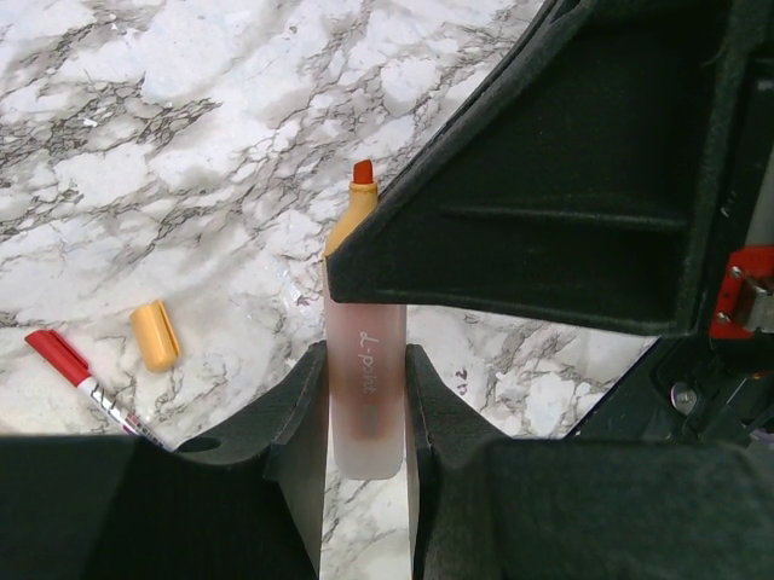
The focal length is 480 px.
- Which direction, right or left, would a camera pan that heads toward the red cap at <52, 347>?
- Left.
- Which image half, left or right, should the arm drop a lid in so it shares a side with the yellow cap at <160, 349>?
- Left.
